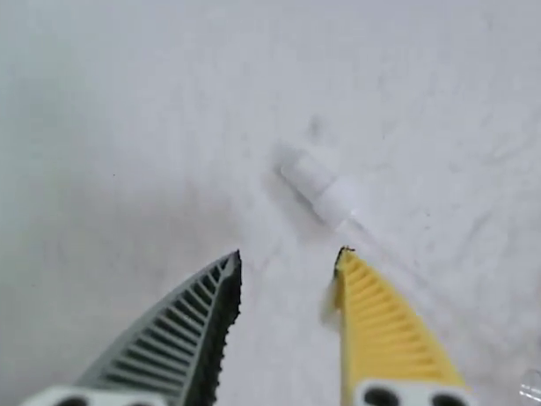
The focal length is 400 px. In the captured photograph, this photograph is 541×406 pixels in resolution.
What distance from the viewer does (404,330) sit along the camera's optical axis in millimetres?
95

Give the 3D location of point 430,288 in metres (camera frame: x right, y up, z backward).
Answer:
(0.076, -0.041, -0.190)

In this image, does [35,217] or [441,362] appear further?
[35,217]

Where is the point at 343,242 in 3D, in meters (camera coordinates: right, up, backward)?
(0.036, -0.020, -0.198)

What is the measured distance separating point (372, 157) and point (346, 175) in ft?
0.058

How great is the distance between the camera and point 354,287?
0.374 feet

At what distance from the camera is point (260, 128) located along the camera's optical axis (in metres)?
0.217

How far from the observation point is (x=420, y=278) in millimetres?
192

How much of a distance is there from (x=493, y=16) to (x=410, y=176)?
11.5cm

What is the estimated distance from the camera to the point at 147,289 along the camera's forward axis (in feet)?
0.634

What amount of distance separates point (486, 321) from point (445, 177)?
0.237 ft

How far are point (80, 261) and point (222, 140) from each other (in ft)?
0.311

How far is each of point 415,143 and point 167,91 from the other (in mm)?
140

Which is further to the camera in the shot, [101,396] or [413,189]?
[413,189]

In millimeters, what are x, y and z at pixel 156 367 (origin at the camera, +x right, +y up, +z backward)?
(-24, -35, -85)

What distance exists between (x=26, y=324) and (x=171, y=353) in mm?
140

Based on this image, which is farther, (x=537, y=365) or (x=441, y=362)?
(x=537, y=365)

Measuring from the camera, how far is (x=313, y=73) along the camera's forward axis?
0.227 meters

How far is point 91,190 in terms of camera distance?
209 millimetres

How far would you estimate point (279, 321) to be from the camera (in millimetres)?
188

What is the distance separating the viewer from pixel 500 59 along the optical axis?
226mm
